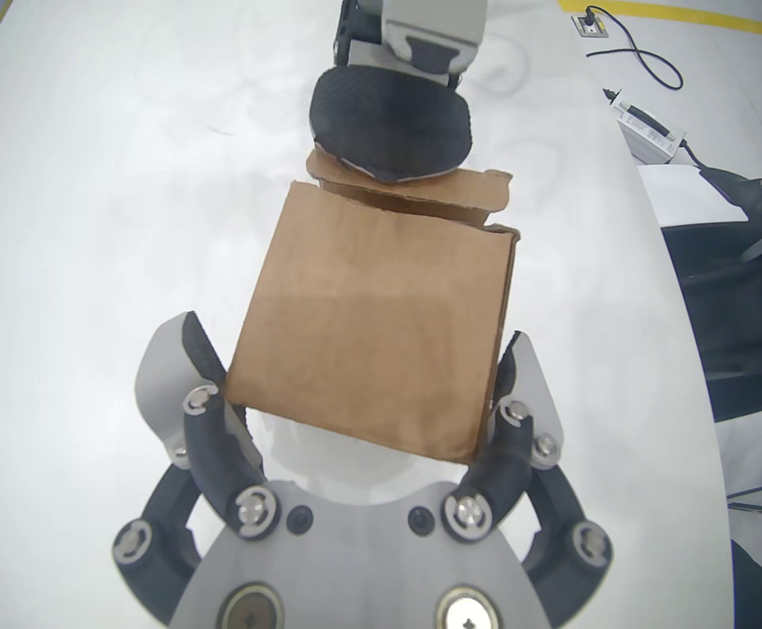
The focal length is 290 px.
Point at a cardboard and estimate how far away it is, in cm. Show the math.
Location: (371, 333)
Opposite edges: (259, 276), (502, 322)
Apparent span = sqrt((502 - 259)**2 + (322 - 276)**2) = 247 px
Actual span ~ 8.2 cm
Distance from the camera = focal length * actual span / apparent span = 290 * 8.2 / 247 = 9.6 cm
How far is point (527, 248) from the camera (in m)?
0.184
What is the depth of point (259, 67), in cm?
21.5
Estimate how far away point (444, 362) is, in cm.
8.8
